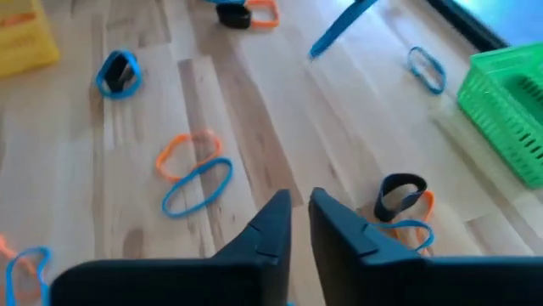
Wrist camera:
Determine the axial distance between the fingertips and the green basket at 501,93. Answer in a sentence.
The gripper's remaining advance to be level with the green basket at 501,93 is 17.6 cm.
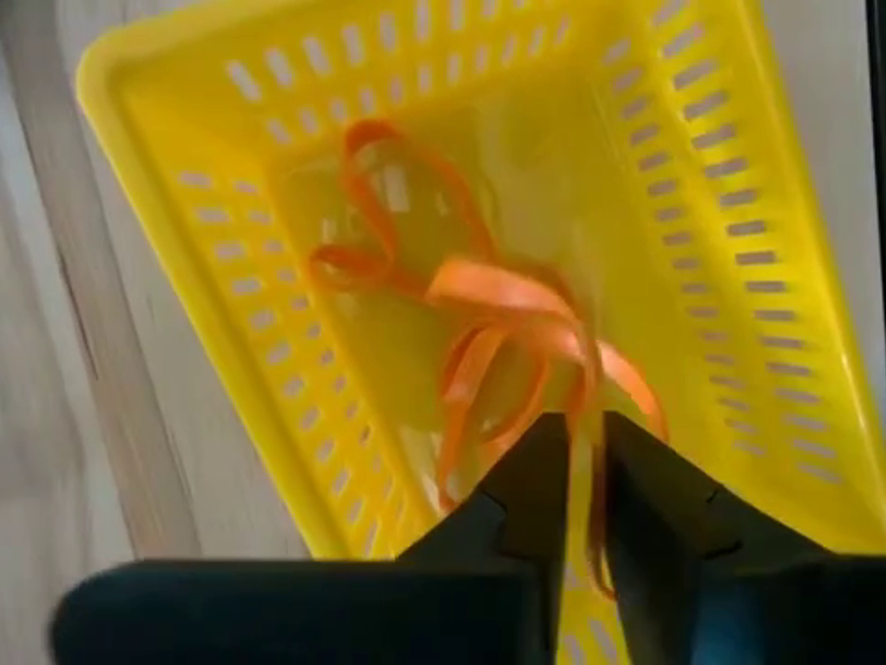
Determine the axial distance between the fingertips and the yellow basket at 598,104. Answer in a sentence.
The gripper's remaining advance to be level with the yellow basket at 598,104 is 7.3 cm.
